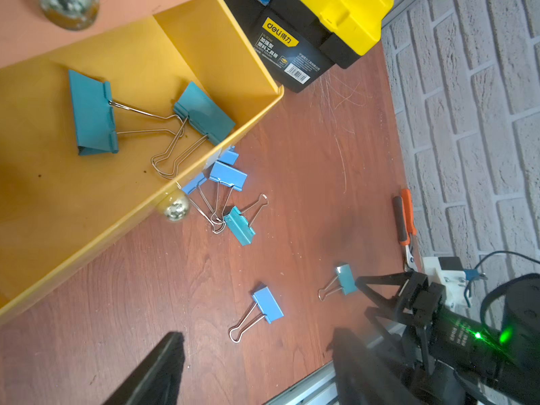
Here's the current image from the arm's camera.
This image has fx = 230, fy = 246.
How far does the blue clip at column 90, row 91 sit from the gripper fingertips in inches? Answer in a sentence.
The distance from the fingertips to the blue clip at column 90, row 91 is 7.6 inches.

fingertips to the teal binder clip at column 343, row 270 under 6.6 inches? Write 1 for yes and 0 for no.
0

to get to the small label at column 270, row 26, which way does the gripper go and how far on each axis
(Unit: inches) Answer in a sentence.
The hand-frame displacement from the fingertips to the small label at column 270, row 26 is 0.5 inches right, 6.1 inches up and 12.4 inches forward.

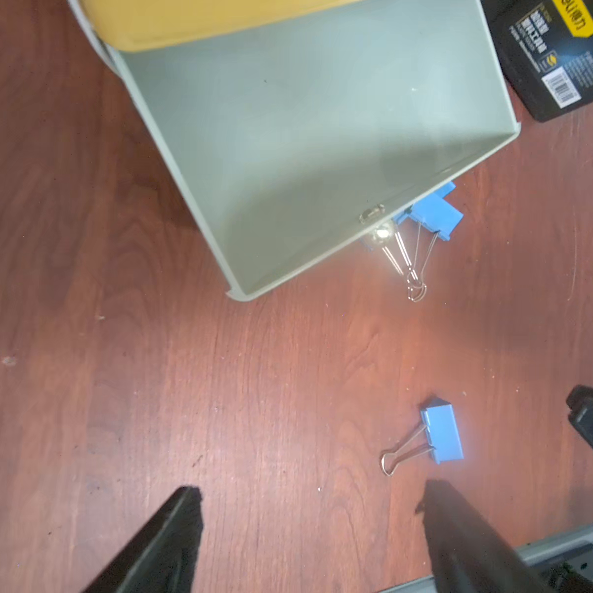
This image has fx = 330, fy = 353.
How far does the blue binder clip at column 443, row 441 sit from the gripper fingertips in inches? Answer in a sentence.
The distance from the fingertips to the blue binder clip at column 443, row 441 is 9.8 inches.

